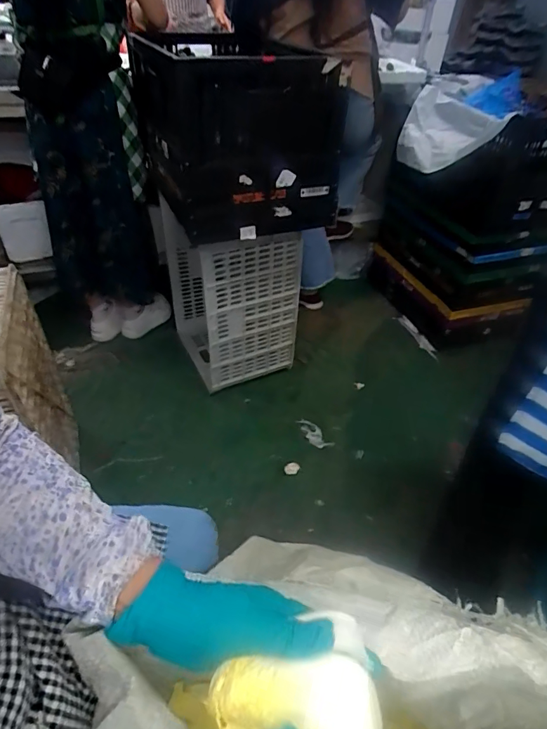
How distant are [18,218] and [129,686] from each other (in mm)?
1995

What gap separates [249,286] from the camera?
1.423 metres

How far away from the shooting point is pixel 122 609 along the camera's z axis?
0.997 feet

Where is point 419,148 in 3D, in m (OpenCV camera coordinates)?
(0.651, -0.964, 1.928)

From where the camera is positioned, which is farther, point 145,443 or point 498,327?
point 498,327

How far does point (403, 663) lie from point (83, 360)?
174.5 cm

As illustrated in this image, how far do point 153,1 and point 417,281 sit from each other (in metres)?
1.516

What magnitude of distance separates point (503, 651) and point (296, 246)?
4.096ft

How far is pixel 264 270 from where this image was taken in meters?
1.412

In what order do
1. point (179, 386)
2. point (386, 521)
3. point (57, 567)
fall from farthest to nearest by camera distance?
point (179, 386)
point (386, 521)
point (57, 567)

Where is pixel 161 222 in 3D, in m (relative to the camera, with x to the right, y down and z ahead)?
(-0.446, -0.565, 1.725)

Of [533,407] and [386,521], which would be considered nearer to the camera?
[533,407]

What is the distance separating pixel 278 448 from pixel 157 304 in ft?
3.047

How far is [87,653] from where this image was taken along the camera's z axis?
0.426 m

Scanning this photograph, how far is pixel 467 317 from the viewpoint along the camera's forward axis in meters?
1.920

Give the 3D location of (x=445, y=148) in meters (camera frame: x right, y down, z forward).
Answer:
(0.679, -0.854, 1.709)

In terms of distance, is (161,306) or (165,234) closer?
(165,234)

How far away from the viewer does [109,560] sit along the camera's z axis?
1.022 feet

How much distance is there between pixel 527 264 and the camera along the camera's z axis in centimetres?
185.0

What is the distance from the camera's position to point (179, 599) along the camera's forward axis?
12.09 inches

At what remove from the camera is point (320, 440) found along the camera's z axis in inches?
58.86

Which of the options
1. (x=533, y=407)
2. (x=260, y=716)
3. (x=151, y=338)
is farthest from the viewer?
(x=151, y=338)

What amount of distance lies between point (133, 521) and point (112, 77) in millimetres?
1477
